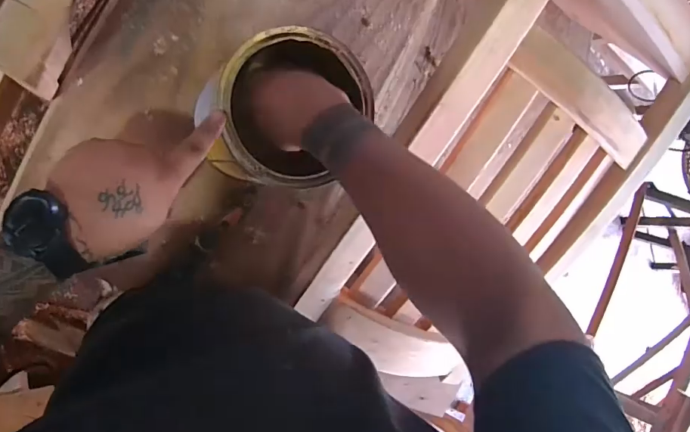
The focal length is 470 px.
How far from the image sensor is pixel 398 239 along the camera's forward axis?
0.38m

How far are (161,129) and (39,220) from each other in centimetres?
31.9

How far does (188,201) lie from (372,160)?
0.970ft

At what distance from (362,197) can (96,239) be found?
218 mm

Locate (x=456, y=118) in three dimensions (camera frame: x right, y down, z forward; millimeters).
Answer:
(124, -104, 491)

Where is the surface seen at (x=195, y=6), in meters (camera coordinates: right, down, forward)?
(-0.192, -0.283, 0.559)

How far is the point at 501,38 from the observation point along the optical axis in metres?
0.44

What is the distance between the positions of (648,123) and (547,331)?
45.1 centimetres

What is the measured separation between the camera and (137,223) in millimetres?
321

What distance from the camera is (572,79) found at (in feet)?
1.53

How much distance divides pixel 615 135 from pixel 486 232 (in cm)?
32.9

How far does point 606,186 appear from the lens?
0.59 metres

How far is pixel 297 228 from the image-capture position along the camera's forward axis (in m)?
0.62

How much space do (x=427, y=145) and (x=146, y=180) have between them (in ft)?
0.98

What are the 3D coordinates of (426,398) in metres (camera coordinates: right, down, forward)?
(0.154, 0.323, 0.785)

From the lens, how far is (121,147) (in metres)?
0.33

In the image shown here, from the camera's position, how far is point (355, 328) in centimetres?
62.8

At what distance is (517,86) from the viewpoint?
1.612 ft
